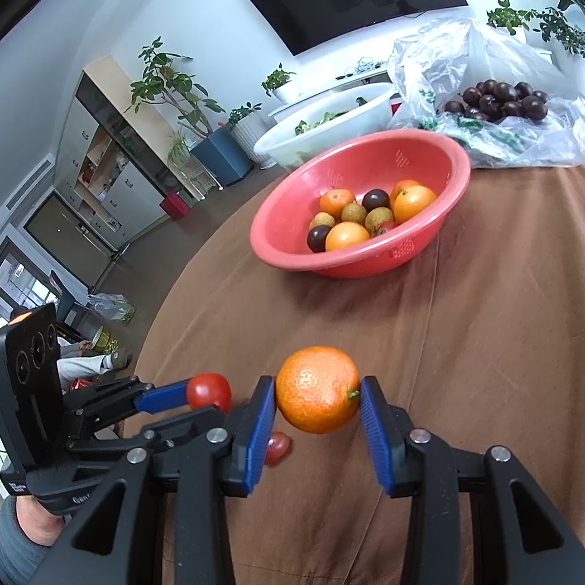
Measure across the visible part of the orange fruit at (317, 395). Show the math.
Physical size ≈ 3.7 cm
Edge pixels: (317, 346), (317, 433)
Size in pixels = 433 − 346 = 87 px
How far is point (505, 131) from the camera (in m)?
0.167
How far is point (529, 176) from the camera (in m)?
0.185
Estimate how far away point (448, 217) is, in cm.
21.0
